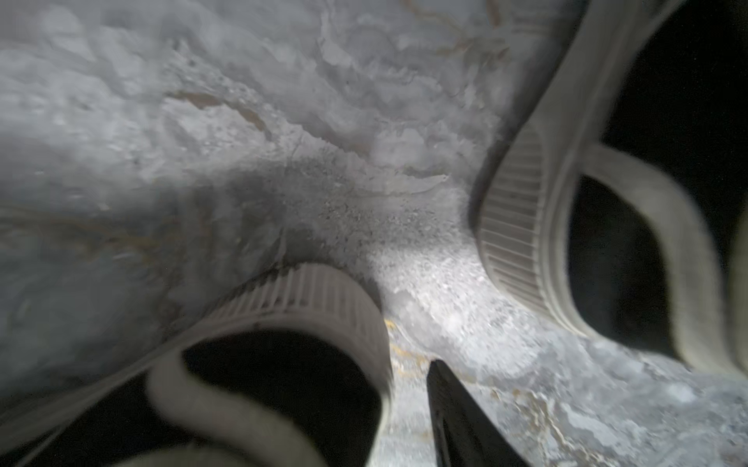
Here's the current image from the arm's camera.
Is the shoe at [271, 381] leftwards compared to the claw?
yes
